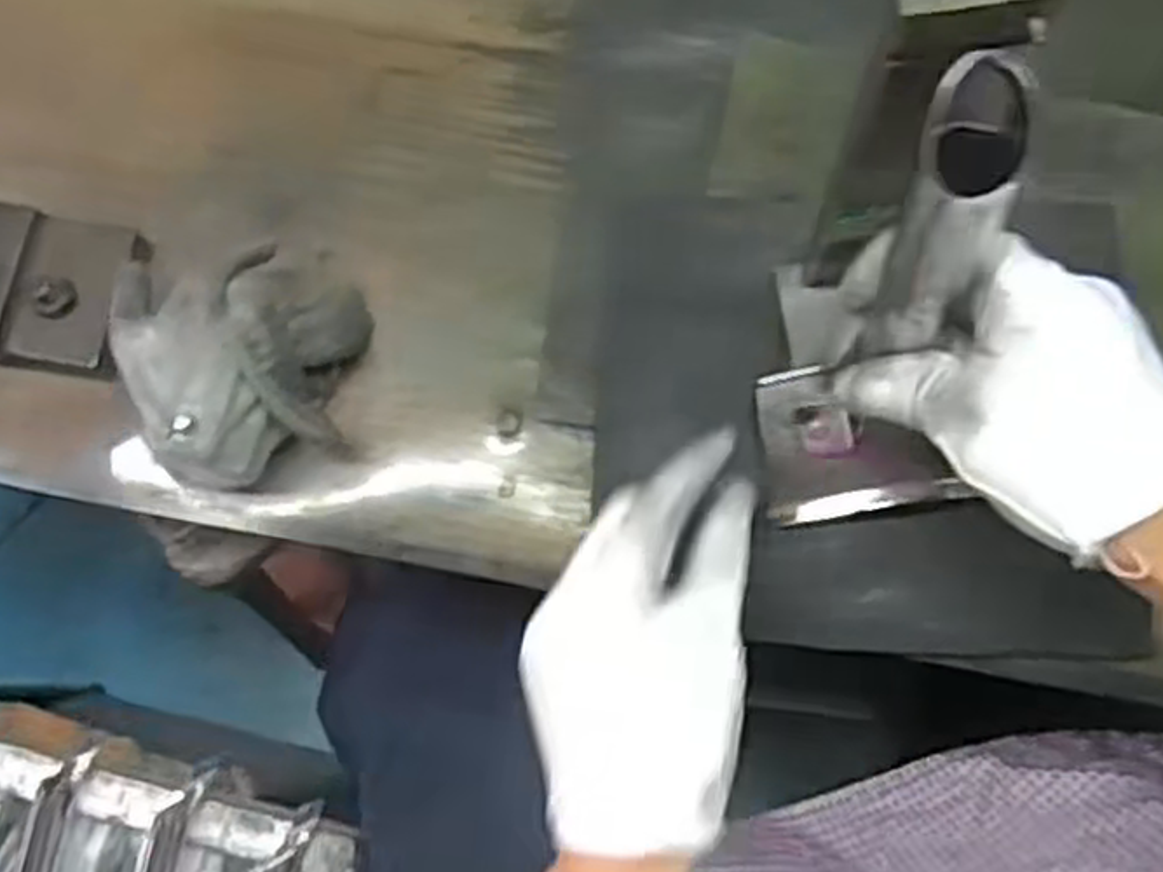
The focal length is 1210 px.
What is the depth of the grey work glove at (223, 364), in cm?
47.3
